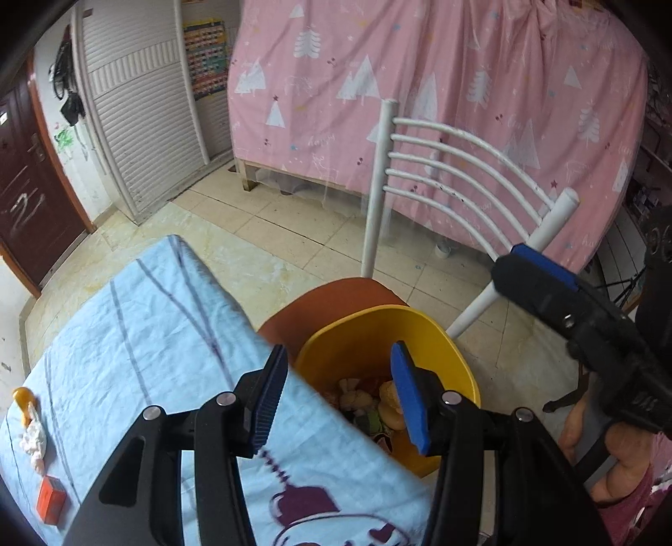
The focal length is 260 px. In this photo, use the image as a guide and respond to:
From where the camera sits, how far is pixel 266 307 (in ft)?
3.51

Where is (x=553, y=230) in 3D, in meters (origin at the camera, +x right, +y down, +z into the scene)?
(0.303, -0.079, 0.262)

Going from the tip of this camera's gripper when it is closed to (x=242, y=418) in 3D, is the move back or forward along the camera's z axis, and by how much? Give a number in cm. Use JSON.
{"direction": "back", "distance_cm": 6.1}

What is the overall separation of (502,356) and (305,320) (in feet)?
3.01

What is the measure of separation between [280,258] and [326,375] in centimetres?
91.2

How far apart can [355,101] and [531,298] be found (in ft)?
3.75

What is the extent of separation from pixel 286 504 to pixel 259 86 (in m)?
1.49

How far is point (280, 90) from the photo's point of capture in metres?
0.96

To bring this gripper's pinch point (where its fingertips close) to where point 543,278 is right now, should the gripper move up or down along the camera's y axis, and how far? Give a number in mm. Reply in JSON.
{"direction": "up", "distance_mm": 38}

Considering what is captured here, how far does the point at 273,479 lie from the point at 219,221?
1.53 m

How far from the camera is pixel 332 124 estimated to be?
1004 mm

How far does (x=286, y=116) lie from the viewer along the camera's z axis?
41.38 inches

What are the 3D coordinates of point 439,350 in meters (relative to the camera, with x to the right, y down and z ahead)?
(0.142, 0.088, 0.330)

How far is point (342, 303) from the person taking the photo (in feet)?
1.99

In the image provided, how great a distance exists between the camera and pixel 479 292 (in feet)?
3.78

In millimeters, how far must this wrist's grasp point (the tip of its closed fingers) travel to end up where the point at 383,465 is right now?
97

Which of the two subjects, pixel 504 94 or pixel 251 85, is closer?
pixel 504 94

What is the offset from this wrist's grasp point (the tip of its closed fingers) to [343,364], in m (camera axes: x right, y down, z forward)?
(0.010, 0.097, 0.291)

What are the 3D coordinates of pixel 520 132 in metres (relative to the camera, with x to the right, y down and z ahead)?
(0.715, -0.603, 0.680)

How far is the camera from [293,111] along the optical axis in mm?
1024

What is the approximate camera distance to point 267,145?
3.966ft

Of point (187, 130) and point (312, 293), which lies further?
point (187, 130)

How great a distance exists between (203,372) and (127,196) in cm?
180.0

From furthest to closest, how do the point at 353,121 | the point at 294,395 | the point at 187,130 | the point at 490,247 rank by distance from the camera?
the point at 187,130 → the point at 353,121 → the point at 490,247 → the point at 294,395

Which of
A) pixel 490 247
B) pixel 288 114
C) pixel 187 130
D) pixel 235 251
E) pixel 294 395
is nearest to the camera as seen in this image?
pixel 294 395

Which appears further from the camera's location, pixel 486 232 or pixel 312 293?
pixel 486 232

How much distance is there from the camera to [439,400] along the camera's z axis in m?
0.07
